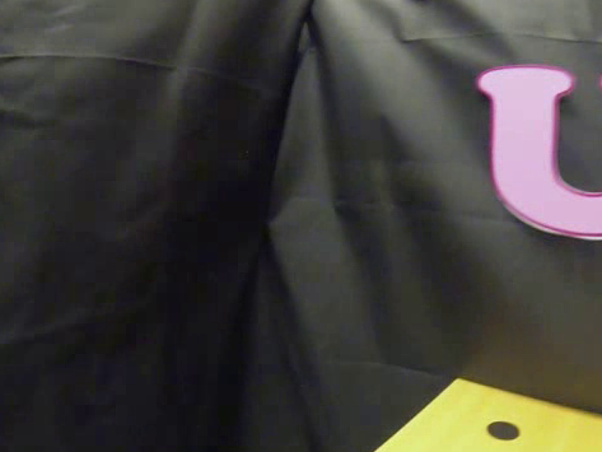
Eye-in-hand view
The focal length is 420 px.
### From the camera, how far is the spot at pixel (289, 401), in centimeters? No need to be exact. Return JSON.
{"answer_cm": 82}

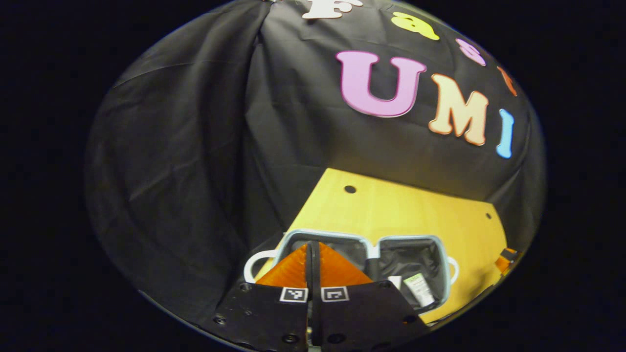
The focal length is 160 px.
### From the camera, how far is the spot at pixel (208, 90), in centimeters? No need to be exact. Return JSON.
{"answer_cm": 35}

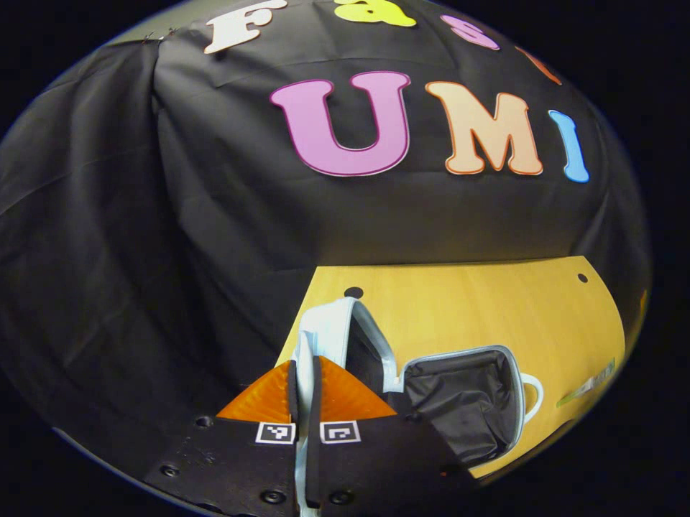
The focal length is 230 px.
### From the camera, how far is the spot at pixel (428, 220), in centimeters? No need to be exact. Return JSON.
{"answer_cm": 59}

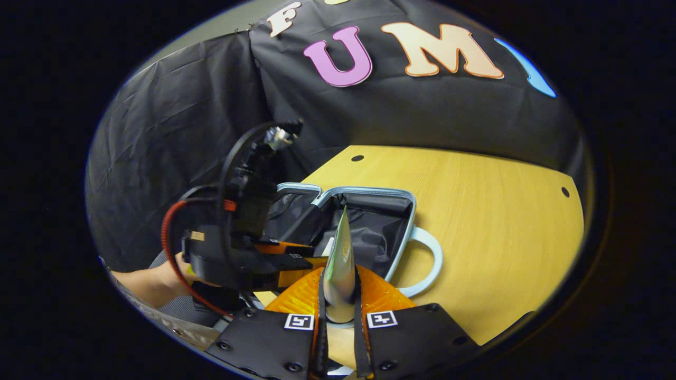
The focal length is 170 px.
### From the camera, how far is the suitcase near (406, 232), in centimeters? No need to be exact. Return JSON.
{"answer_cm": 28}

